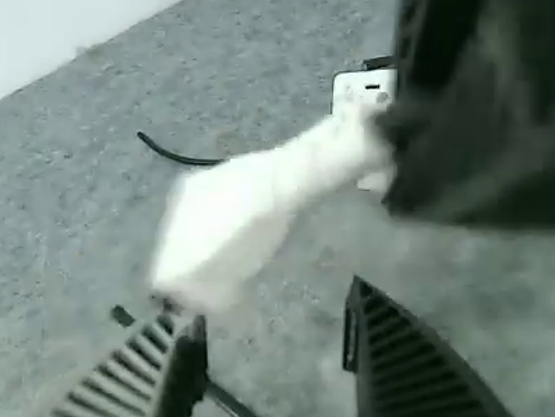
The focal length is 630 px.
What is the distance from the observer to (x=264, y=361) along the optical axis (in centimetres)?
23.9

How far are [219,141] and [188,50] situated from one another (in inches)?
3.89

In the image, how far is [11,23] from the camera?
40.4 cm

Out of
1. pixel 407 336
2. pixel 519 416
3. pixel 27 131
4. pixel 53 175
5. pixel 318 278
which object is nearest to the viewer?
pixel 407 336

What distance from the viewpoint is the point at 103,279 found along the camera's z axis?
28.9 centimetres

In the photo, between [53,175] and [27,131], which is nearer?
[53,175]

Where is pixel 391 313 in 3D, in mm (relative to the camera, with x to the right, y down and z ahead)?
(21, 19, 117)

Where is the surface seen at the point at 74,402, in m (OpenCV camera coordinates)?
(-0.029, 0.028, 0.091)

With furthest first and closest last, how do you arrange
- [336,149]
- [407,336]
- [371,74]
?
1. [371,74]
2. [407,336]
3. [336,149]

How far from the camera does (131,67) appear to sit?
407mm

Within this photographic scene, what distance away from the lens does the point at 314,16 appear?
38.8 centimetres

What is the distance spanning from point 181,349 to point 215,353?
0.146m

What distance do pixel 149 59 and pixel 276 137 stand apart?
5.26 inches

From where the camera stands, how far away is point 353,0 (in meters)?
0.386

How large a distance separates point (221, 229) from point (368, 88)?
8.35 inches

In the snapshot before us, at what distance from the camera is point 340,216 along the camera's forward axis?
27.5cm

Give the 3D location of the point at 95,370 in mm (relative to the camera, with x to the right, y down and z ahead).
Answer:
(-28, 25, 98)

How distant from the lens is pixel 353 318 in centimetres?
12.1

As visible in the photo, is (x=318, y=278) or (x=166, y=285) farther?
(x=318, y=278)

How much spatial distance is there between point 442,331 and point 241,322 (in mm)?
78

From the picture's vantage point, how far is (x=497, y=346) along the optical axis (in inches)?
8.57

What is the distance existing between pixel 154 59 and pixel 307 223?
7.44 inches
